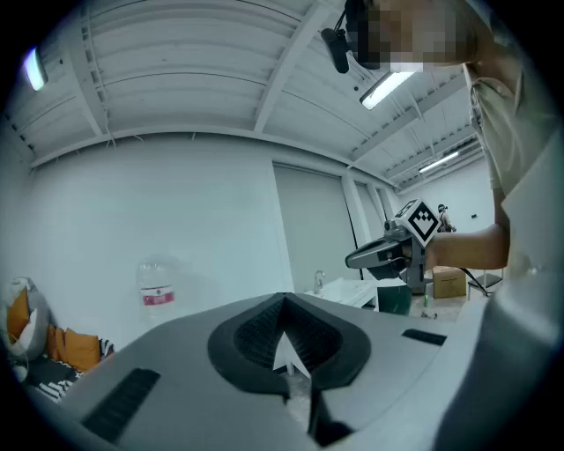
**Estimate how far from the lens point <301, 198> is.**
Estimated at 74.8 inches.

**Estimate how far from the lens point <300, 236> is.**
Estimated at 66.5 inches.

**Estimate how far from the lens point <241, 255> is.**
Estimated at 47.0 inches.

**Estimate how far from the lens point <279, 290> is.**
Estimated at 49.3 inches.

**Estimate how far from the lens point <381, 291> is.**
Estimated at 46.6 inches.

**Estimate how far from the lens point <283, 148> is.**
Estimated at 73.0 inches.

